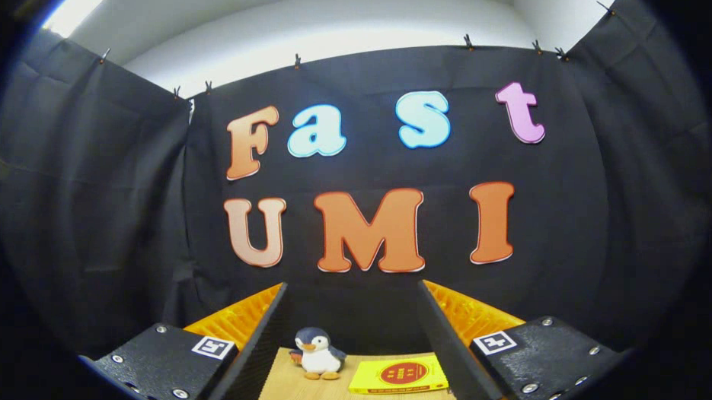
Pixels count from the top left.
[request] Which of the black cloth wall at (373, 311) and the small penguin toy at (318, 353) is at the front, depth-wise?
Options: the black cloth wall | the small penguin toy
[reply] the small penguin toy
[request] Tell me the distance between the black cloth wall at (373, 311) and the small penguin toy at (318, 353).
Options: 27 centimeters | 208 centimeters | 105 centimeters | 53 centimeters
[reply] 27 centimeters
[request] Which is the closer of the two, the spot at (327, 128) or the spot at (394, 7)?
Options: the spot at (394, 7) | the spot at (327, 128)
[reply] the spot at (327, 128)
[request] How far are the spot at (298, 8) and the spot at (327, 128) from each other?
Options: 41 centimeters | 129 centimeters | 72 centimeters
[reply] 129 centimeters
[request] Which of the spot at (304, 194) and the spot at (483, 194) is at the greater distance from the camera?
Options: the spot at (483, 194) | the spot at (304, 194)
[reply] the spot at (304, 194)
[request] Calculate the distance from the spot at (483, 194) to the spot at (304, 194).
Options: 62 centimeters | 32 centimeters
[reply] 62 centimeters
